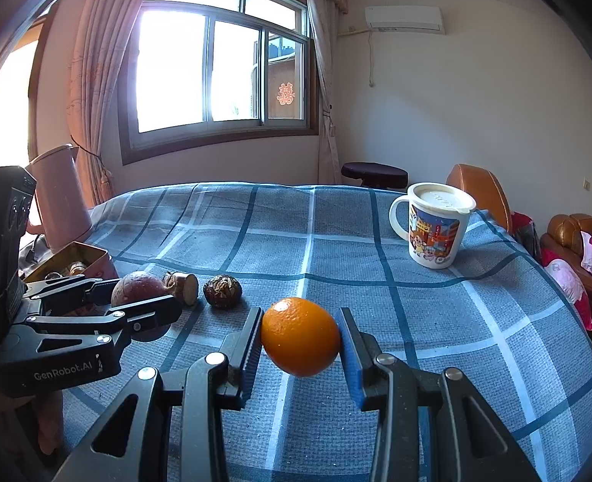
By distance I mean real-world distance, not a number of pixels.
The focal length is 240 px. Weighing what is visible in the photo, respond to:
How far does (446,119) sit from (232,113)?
1.883m

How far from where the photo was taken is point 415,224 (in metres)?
0.277

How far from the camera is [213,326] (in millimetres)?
202

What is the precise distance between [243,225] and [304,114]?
6.845 ft

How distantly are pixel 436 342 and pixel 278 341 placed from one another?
0.549 ft

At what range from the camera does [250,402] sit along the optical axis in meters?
0.134

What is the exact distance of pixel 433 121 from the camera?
5.687ft

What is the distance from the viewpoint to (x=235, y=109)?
5.021ft

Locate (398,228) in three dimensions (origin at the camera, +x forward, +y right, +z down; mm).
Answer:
(338, 158, -21)

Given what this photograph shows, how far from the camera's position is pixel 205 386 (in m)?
0.059

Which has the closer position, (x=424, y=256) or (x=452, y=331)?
(x=452, y=331)

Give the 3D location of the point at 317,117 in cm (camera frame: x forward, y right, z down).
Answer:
(213.6, 21.8, -124.8)

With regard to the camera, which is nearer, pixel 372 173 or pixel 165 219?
pixel 165 219

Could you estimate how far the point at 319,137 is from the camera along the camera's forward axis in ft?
7.355

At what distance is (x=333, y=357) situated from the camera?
94 millimetres

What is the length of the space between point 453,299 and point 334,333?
0.686ft

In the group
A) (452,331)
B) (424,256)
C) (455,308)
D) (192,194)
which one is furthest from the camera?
(192,194)

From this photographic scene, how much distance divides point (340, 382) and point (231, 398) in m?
0.120

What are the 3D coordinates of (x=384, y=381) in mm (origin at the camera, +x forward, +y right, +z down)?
(65, 30, 48)

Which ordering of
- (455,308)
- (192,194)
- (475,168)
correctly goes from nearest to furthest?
(455,308) → (192,194) → (475,168)

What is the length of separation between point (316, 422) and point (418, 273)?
0.225 m

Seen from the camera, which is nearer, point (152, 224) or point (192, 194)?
point (152, 224)

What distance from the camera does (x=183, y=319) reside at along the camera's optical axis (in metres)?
0.206
